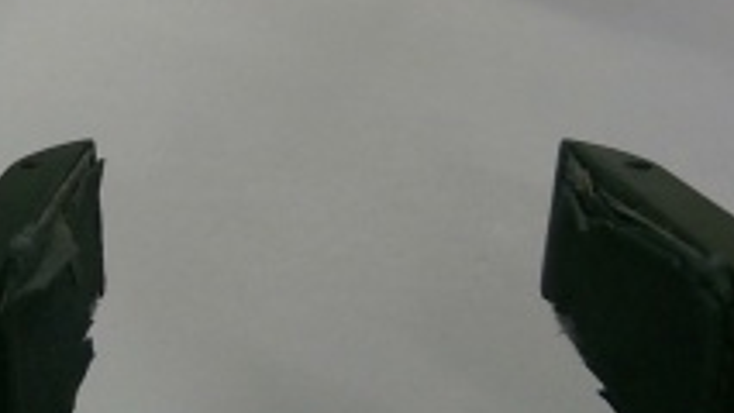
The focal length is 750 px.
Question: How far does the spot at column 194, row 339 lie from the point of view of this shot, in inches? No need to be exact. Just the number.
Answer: 7

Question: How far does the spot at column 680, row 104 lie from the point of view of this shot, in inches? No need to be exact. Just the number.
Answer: 8

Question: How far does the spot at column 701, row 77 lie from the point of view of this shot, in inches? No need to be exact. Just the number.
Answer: 8

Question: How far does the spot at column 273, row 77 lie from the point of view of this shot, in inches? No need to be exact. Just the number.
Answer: 8

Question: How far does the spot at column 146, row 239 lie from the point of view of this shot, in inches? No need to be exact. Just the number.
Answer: 7

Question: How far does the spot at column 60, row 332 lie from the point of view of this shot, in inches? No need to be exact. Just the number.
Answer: 3

